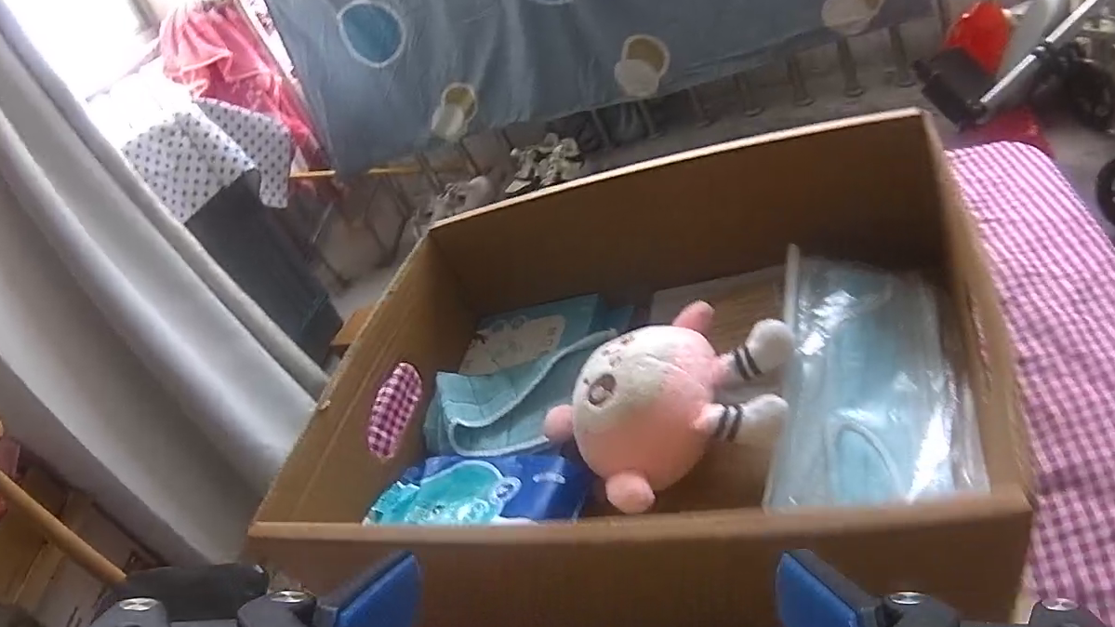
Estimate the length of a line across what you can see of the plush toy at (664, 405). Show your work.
Real size ~ 12.9 cm
Edge pixels: (580, 452), (791, 336)
Size in the image = sqrt((791 - 580)**2 + (452 - 336)**2) = 241 px
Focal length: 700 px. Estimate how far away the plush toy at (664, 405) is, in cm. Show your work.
Depth = focal length * real size / size in the image = 700 * 12.9 / 241 = 37.5 cm
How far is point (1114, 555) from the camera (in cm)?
25.8
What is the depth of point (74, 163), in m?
0.917
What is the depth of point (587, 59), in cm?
165.3
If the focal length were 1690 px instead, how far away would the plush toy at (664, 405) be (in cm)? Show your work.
Depth = focal length * real size / size in the image = 1690 * 12.9 / 241 = 90.5 cm
